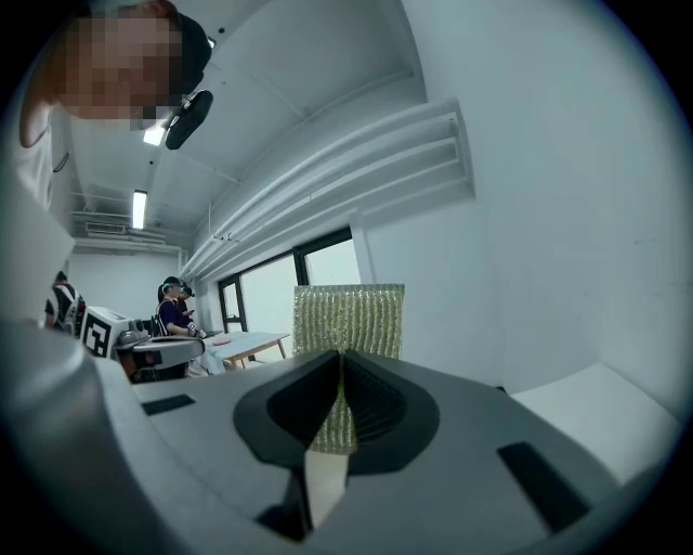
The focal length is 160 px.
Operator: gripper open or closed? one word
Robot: Closed
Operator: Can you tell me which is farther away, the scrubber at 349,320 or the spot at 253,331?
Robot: The spot at 253,331
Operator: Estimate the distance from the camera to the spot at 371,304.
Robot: 12.8 centimetres
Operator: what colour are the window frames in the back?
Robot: Black or very dark
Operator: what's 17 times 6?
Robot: It's 102
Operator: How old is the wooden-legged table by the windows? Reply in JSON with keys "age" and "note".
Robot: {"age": null, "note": "can't tell the table's age from a photo"}
